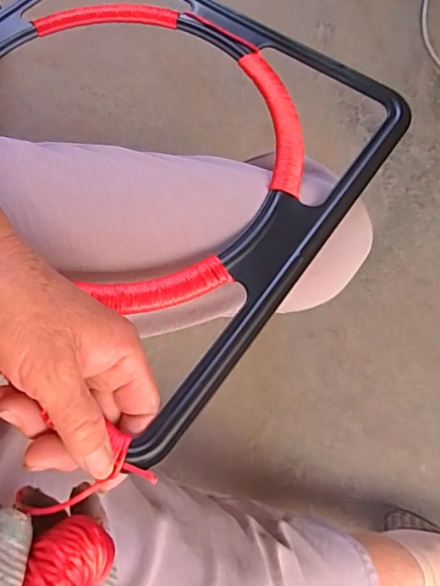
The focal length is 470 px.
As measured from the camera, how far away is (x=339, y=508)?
846 mm

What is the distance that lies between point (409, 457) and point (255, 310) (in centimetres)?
66.9

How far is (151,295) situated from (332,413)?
2.048 feet

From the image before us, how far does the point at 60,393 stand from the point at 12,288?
54mm

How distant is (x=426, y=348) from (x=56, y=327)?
791 mm

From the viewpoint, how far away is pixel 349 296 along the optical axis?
34.51 inches

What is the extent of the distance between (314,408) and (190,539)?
16.61 inches

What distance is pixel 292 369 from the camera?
85.2 centimetres

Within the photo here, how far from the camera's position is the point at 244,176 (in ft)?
1.09

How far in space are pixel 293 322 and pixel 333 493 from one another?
25.2cm

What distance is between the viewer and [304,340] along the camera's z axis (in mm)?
862

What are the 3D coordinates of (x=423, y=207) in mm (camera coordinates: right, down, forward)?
(353, -180, 937)

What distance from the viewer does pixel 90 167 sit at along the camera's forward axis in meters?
0.31

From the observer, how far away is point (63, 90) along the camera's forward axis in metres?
0.82

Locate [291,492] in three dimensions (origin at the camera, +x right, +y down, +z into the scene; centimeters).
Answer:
(8.7, 27.6, 83.1)

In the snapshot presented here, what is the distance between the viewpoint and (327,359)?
86.7 centimetres

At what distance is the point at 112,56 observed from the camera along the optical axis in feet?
2.73

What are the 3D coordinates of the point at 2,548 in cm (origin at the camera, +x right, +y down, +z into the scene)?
(-11.1, 11.9, 24.7)
